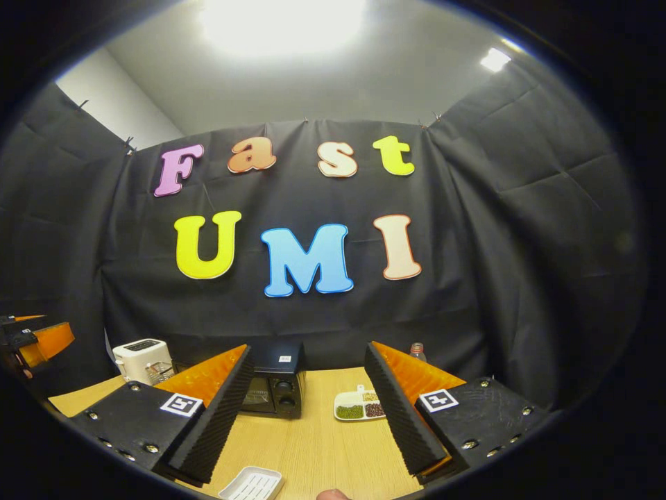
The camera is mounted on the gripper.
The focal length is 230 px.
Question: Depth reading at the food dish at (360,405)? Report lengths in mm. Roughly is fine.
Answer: 446 millimeters.

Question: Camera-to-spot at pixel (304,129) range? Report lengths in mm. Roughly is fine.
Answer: 965 millimeters.

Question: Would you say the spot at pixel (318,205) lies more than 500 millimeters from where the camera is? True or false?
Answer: True.

